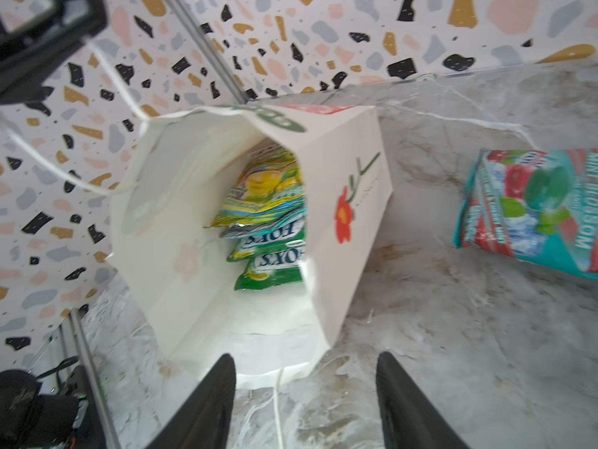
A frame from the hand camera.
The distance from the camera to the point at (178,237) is 26.4 centimetres.
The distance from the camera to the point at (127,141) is 66.6 centimetres.
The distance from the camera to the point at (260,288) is 30.7 centimetres.
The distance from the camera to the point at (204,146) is 21.2 centimetres.
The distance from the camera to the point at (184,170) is 22.2 centimetres.
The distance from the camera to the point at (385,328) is 26.9 centimetres.
